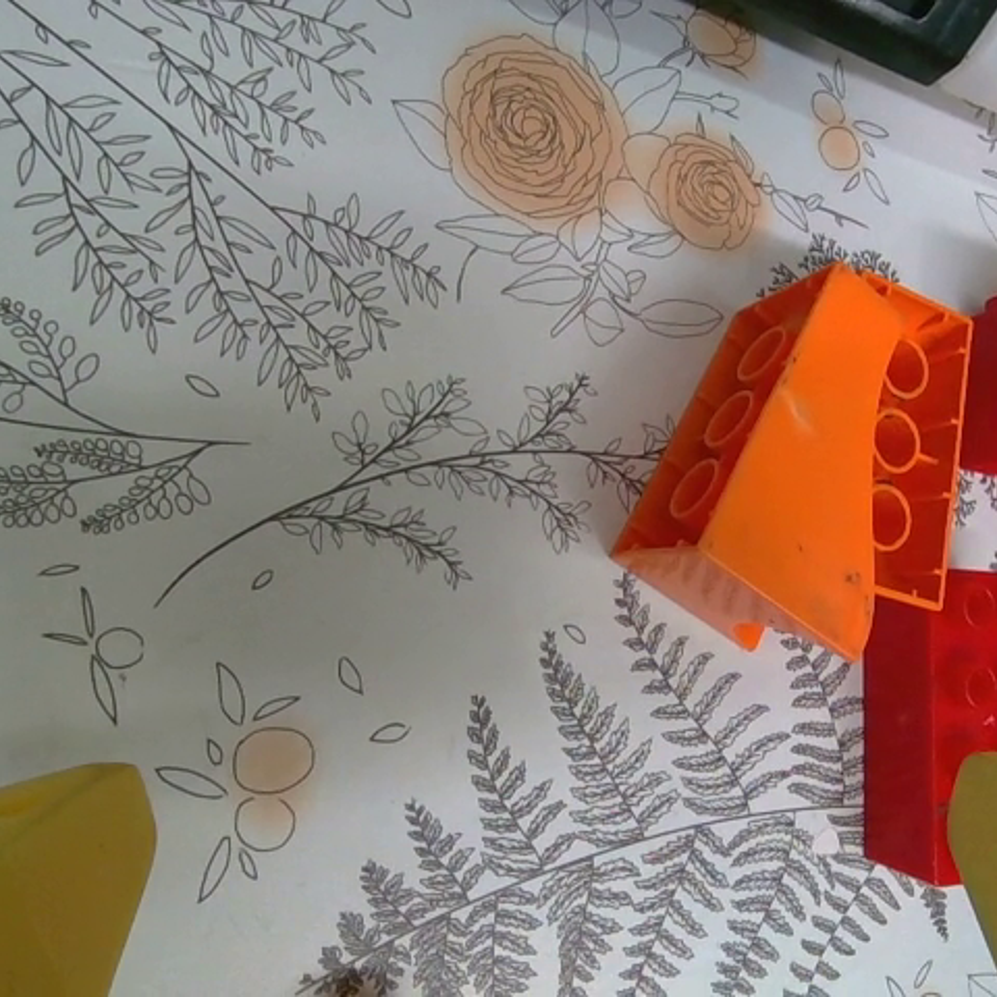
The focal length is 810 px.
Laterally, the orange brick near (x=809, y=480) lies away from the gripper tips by 4.6 centimetres to the right.
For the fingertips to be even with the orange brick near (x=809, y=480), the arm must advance 5.9 centimetres.
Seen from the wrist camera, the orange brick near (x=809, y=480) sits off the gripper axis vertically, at 1.4 centimetres up.
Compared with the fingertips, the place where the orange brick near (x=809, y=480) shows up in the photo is higher.
